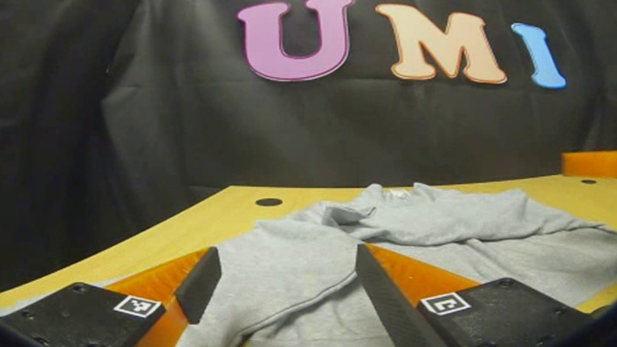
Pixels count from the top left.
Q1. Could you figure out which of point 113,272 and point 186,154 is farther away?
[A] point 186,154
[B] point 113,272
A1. A

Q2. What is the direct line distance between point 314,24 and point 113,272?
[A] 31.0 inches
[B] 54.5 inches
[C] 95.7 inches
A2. A

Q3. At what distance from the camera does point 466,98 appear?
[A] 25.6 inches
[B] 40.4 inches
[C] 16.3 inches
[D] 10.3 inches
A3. A

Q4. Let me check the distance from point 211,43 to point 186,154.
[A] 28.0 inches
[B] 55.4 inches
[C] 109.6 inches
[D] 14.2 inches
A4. D

